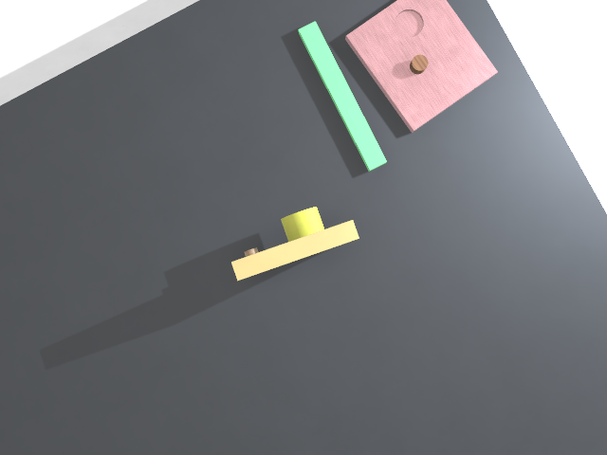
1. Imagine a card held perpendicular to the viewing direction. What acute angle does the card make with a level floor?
around 2 degrees
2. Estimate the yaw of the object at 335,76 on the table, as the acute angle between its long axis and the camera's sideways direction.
around 63 degrees
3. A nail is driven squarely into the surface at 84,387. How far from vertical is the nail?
around 0 degrees
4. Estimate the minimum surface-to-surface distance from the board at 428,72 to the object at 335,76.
around 2.9 cm
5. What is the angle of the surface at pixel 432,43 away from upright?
around 90 degrees
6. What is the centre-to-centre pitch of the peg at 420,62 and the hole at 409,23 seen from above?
around 6.2 cm
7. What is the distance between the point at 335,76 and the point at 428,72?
around 12.9 cm
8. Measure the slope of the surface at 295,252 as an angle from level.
around 0 degrees
